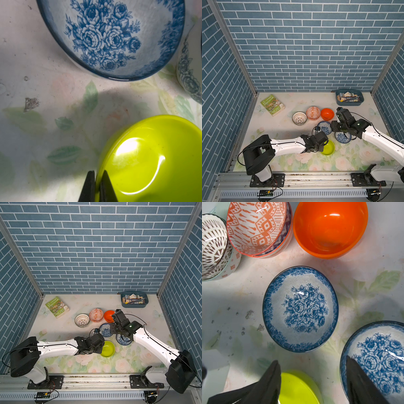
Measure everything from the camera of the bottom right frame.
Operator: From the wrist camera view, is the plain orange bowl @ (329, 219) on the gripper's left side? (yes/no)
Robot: No
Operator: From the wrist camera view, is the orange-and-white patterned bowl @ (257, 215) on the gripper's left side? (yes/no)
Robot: Yes
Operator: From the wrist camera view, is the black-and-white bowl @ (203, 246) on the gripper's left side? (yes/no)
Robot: Yes
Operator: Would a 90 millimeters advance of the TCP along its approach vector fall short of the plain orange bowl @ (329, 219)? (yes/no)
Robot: Yes
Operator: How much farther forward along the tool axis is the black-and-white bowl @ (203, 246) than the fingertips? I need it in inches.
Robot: 8.8 inches forward.
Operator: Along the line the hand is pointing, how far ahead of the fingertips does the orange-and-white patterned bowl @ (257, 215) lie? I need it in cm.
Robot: About 22.5 centimeters, forward only.
